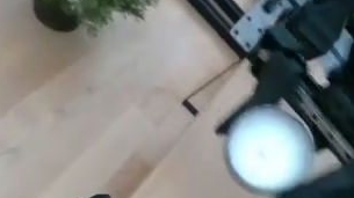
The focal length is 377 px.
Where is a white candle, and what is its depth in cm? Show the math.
Pixel: (266, 147)
Edge pixels: (252, 108), (285, 190)
Size in the image = √((285 − 252)² + (190 − 108)²) = 88 px
Physical size ≈ 6.0 cm
Distance = focal length × physical size / size in the image = 377 × 6.0 / 88 = 25.7 cm
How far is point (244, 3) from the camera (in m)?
0.742
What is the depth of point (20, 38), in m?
0.469
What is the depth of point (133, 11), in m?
0.430
